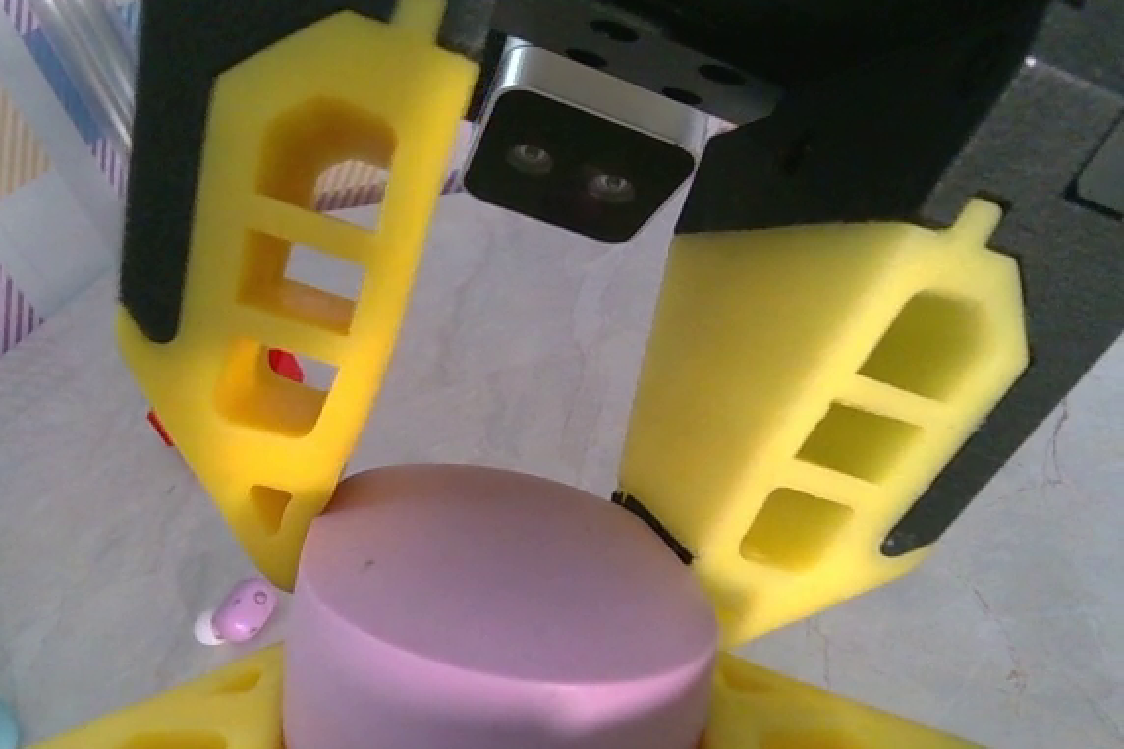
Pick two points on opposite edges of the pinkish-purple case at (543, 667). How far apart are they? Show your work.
Actual span ≈ 3.5 cm
Opposite edges: (285, 667), (712, 667)
Span in pixels = 712 − 285 = 427 px
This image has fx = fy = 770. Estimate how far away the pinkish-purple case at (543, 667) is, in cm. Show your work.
Depth = focal length × actual span ÷ span in pixels = 770 × 3.5 ÷ 427 = 6.3 cm
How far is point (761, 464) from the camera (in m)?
0.079
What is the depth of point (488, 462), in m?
0.287
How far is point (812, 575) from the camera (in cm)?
8.6
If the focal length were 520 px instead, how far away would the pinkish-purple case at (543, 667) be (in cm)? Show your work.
Depth = focal length × actual span ÷ span in pixels = 520 × 3.5 ÷ 427 = 4.3 cm
